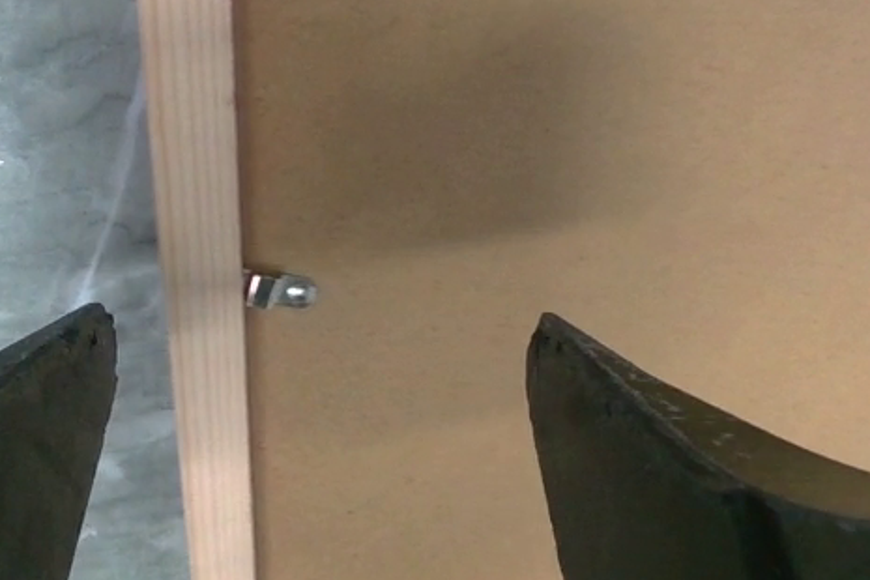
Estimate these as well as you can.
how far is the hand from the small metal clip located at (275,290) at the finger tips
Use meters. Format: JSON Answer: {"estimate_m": 0.030}
